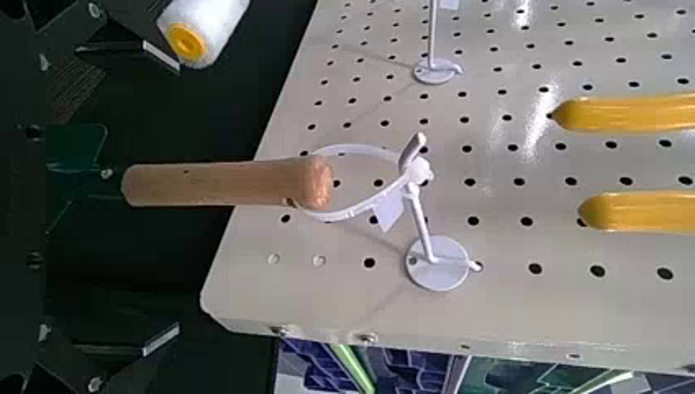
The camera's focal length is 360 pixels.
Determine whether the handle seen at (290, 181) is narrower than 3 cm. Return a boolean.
True
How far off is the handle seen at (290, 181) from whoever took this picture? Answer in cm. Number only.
13
